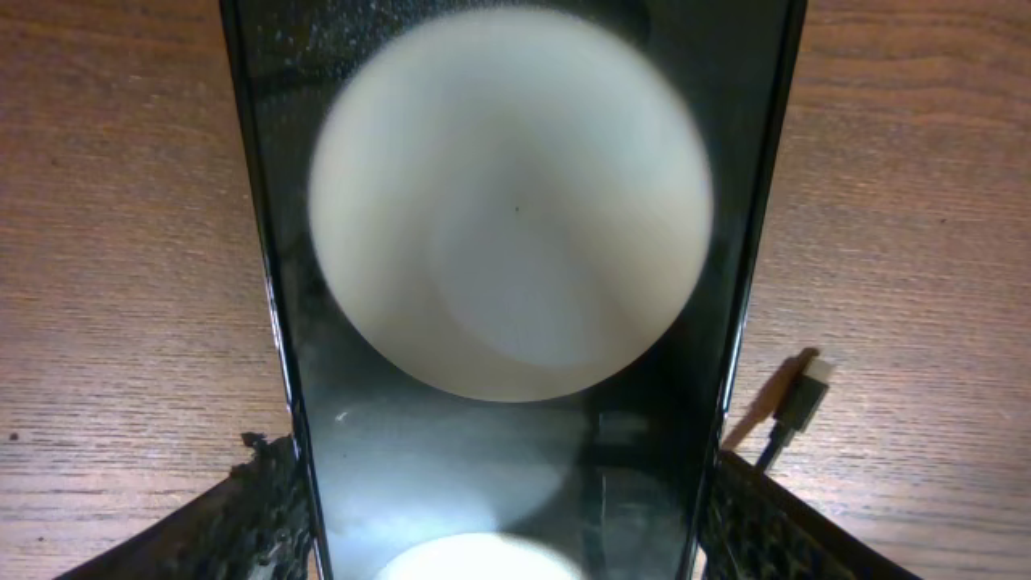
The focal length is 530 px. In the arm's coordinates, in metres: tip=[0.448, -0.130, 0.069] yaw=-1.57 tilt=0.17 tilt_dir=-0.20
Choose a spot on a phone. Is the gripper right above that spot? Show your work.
Phone: at (564, 477)
Spot straight below the gripper: (511, 476)
Gap right in the image ~ 0.009 m
Gap up in the image ~ 0.005 m
Image right, in the arm's axes = (cos(yaw), sin(yaw)) = (cos(-1.57), sin(-1.57)) = (0.001, -1.000)
Image up, in the arm's axes = (-sin(yaw), cos(yaw)) = (1.000, 0.001)
Move = gap right * image right + gap up * image up = 0.009 * (0.001, -1.000) + 0.005 * (1.000, 0.001) = (0.005, -0.009) m
New position = tip + move = (0.448, -0.130) + (0.005, -0.009) = (0.453, -0.139) m
Length of the move = sqrt(0.005**2 + (-0.009)**2) = 0.010 m
Lined up (within 0.02 m)? 0.010 < 0.02, so yes
